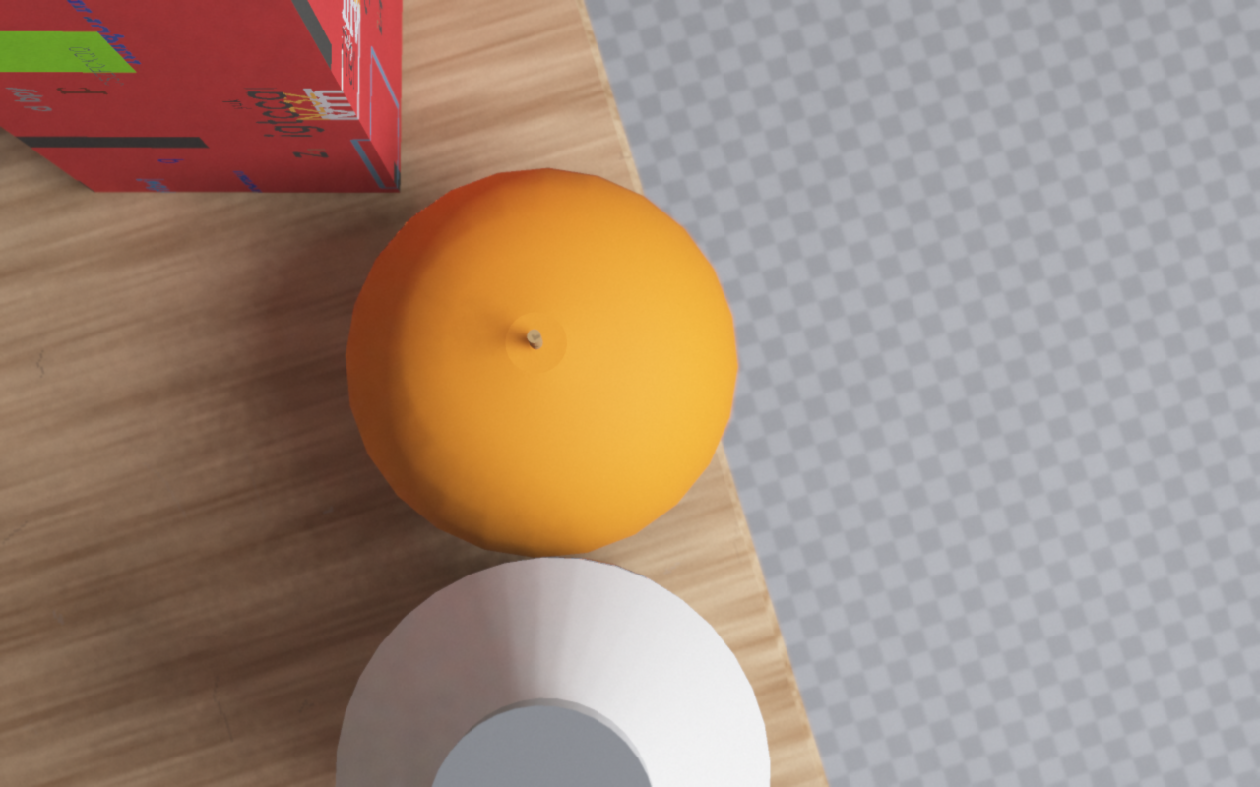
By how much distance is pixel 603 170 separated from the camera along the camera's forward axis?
41.4 centimetres

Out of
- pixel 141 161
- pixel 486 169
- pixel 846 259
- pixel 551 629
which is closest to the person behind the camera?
pixel 551 629

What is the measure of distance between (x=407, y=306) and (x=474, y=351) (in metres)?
0.017

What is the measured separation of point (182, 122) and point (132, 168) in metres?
0.046

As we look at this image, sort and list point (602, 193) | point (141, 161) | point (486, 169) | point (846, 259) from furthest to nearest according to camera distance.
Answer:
point (846, 259) → point (486, 169) → point (141, 161) → point (602, 193)

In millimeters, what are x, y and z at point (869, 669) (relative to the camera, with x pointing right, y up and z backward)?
(158, -182, -1204)

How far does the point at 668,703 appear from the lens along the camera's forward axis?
0.883 ft

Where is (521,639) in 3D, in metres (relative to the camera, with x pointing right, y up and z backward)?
(-0.016, -0.037, -0.271)

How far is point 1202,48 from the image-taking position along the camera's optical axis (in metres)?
1.244

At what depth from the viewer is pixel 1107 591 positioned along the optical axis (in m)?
1.211

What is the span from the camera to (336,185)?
15.90 inches

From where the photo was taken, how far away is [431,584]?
405 millimetres

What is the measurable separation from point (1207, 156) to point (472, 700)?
107.8 centimetres

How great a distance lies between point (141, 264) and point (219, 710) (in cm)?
10.1

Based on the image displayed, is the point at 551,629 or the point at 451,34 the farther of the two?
the point at 451,34

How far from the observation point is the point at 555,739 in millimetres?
238

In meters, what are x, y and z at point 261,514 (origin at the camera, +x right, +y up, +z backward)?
(-0.082, -0.027, -0.406)

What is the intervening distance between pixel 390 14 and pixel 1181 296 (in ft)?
3.072

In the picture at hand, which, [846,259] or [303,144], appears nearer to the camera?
[303,144]

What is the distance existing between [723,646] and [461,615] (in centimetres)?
4.2

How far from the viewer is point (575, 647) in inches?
10.60

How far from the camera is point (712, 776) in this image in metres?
0.272

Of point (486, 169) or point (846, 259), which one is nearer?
point (486, 169)
